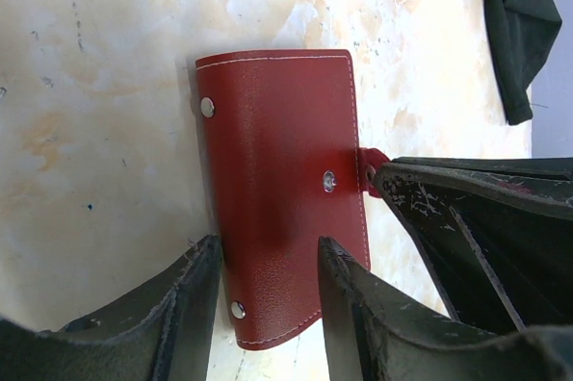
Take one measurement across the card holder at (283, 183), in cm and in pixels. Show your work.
Physical size ~ 10.6 cm
Edges: (282, 50), (319, 318)
Size in pixels = sqrt((319 - 282)**2 + (318 - 50)**2) = 271 px
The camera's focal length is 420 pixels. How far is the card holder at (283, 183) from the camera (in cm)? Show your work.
Distance = focal length * physical size / size in pixels = 420 * 10.6 / 271 = 16.4 cm
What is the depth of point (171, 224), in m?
0.141
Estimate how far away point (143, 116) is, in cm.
13.1
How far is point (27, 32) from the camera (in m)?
0.106
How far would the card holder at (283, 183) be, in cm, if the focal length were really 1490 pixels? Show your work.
Distance = focal length * physical size / size in pixels = 1490 * 10.6 / 271 = 58.3 cm
